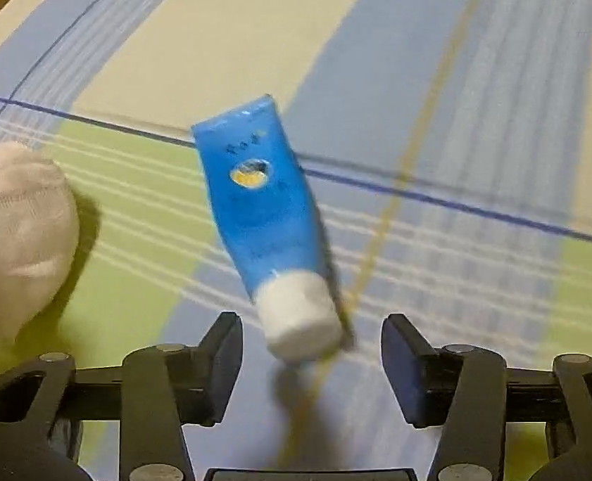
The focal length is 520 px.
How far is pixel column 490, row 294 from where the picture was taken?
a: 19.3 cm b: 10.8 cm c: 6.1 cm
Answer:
a
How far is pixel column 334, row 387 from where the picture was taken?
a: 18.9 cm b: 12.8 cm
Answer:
a
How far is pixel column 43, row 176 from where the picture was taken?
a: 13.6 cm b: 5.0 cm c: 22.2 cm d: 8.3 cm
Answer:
c
